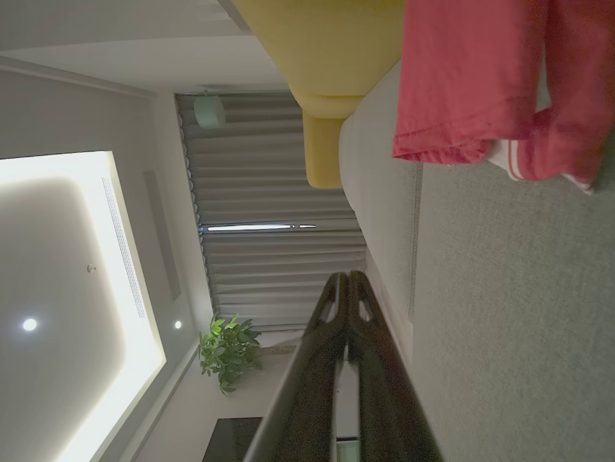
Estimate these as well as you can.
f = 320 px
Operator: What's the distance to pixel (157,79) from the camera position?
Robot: 276.5cm
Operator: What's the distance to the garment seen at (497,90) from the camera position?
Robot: 13.1cm
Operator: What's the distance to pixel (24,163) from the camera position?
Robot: 232.1cm
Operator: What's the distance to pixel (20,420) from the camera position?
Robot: 209.5cm
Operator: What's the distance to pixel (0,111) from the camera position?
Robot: 198.5cm
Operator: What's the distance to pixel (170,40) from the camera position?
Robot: 170.2cm
